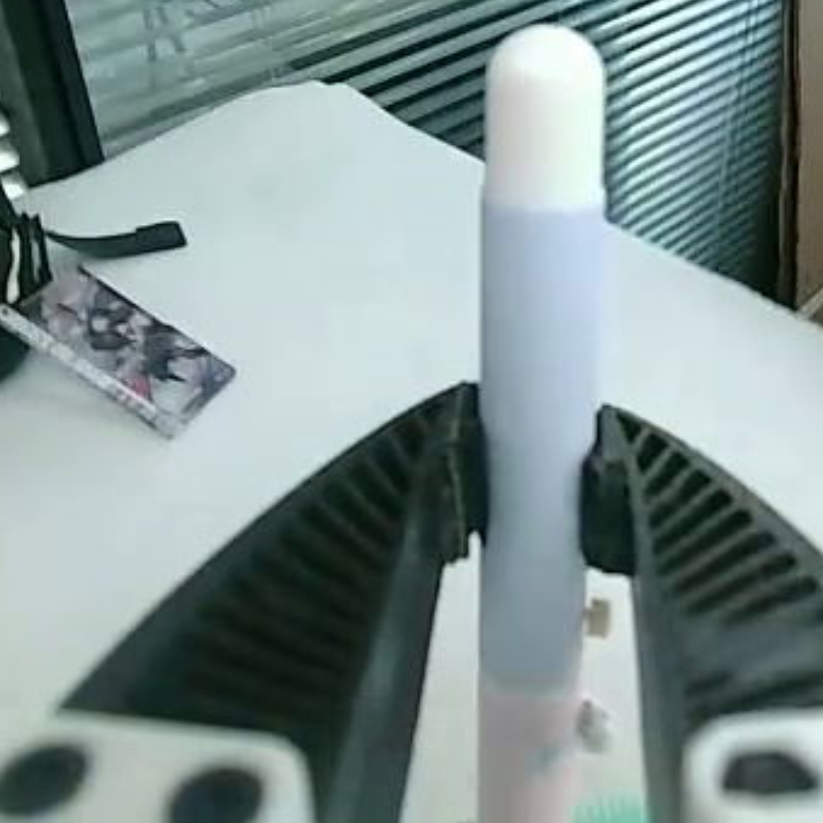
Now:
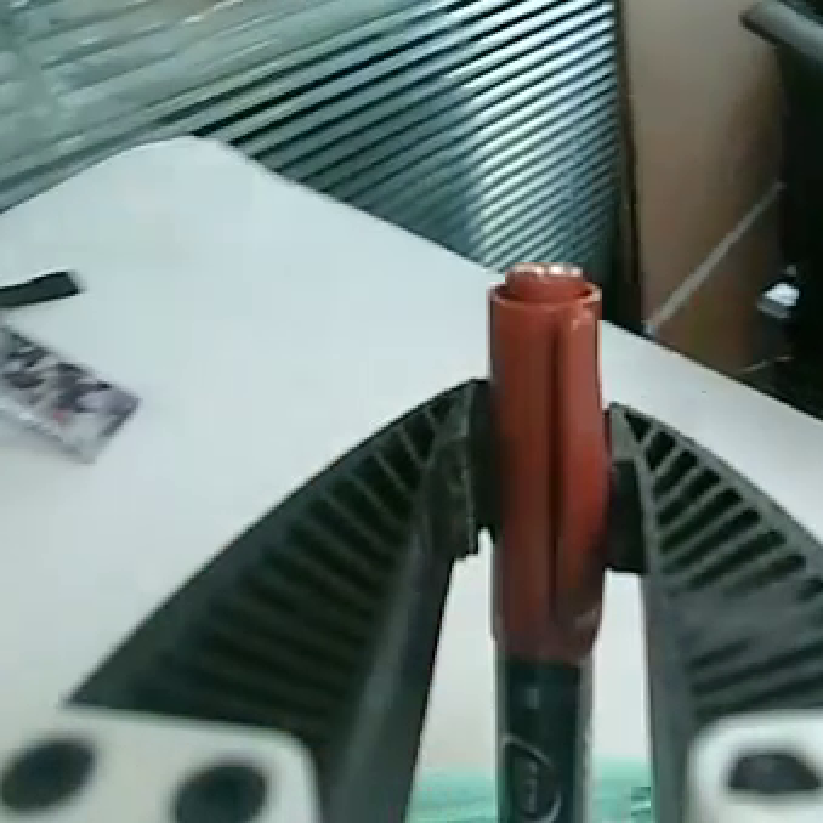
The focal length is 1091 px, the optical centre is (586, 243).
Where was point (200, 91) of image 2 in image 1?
[335, 34]
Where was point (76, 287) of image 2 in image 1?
[181, 240]
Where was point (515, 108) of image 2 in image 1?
[670, 66]
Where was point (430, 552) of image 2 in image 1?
on the gripper
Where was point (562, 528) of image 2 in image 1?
moved
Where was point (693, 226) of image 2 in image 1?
out of view
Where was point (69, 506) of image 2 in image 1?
[144, 487]
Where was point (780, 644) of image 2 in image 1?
on the gripper
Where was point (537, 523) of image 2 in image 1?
moved
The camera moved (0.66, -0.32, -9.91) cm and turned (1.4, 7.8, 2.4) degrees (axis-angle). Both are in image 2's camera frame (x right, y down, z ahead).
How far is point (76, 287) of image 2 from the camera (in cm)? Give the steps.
In image 1: (181, 240)
Lens distortion: small
Corrected for the turn = (181, 240) rotated by (-1.4, -7.8, -2.4) degrees = (2, 289)
Parallax in x = 2 − 76 = -74 px
Pixels from centre = 2 − 586 = -584 px
Depth = (focal length × move right − pixels from centre × move ahead) ÷ parallax = (1091 × 0.66 − (-584) × (-9.91)) ÷ (-74) = (720.06 − 5787.44) ÷ (-74) = -5067.38 ÷ (-74) = 68.5 cm
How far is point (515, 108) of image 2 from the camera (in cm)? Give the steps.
In image 1: (670, 66)
Lens distortion: small
Corrected for the turn = (670, 66) rotated by (-1.4, -7.8, -2.4) degrees = (514, 93)
Parallax in y = 93 − 108 = -15 px
Pixels from centre = 93 − 243 = -150 px
Depth = (focal length × move down − pixels from centre × move ahead) ÷ parallax = (1091 × (-0.32) − (-150) × (-9.91)) ÷ (-15) = (-349.12 − 1486.5) ÷ (-15) = -1835.62 ÷ (-15) = 122.4 cm
